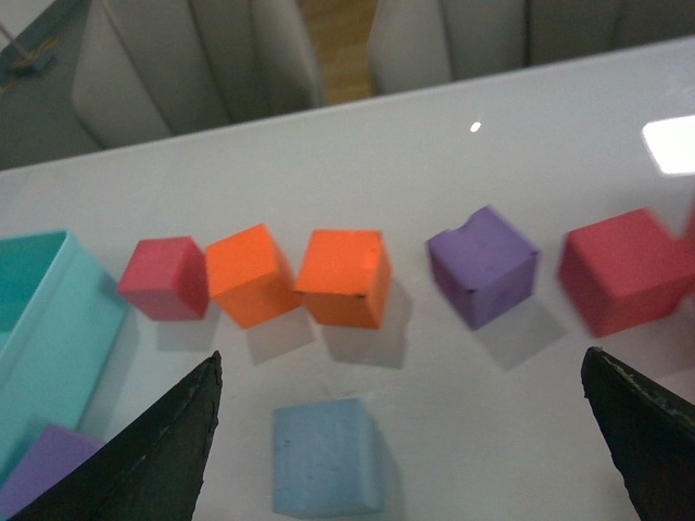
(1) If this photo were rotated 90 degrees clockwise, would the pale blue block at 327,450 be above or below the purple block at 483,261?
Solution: above
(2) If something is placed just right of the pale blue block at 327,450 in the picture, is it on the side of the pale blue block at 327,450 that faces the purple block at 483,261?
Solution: yes
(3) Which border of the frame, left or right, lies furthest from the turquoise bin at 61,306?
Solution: right
